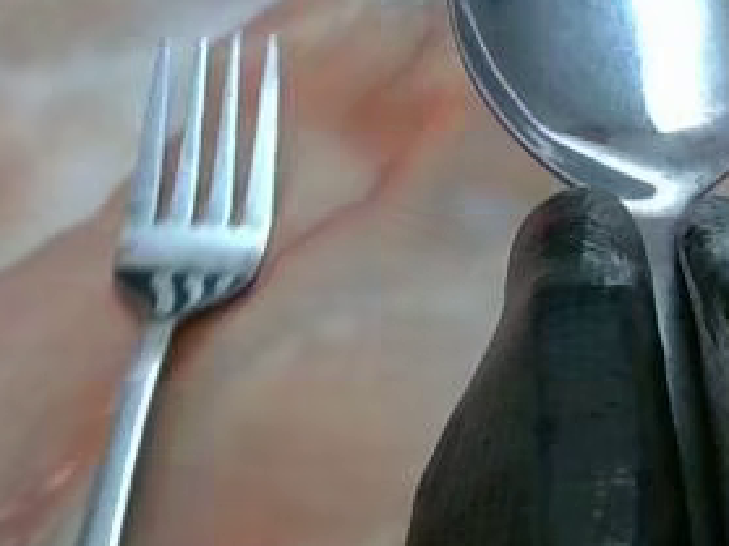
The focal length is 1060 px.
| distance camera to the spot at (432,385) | 6.4 inches |
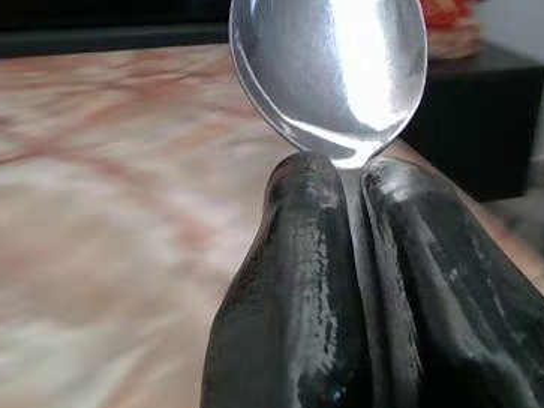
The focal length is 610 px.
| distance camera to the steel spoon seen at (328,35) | 4.8 inches |
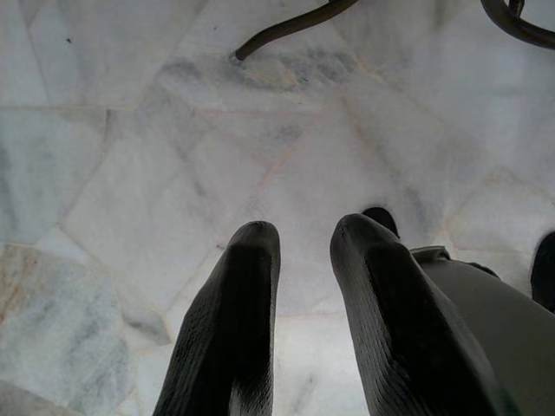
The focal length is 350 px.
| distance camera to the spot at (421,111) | 25.1 inches |
